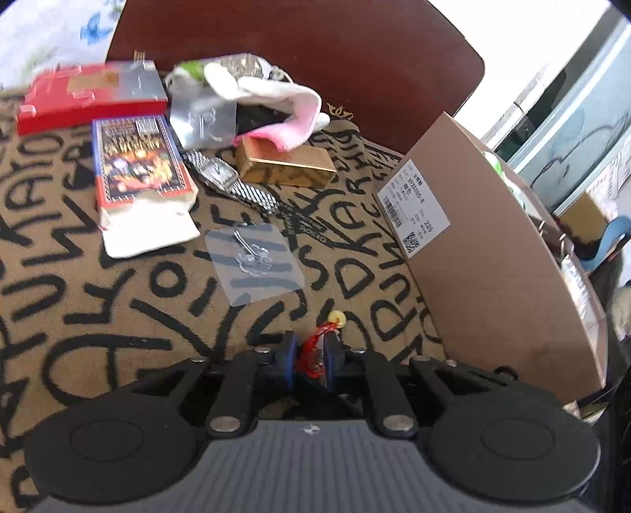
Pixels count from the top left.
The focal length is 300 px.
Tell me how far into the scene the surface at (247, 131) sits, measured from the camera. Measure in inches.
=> About 8.8 inches.
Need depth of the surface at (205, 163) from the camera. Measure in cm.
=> Roughly 20.5 centimetres from the viewpoint.
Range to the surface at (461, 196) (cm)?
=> The depth is 21.3 centimetres.
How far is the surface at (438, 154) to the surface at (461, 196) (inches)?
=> Approximately 1.8 inches.
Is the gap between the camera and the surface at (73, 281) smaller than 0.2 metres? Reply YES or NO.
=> YES
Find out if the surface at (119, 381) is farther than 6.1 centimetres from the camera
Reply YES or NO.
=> YES
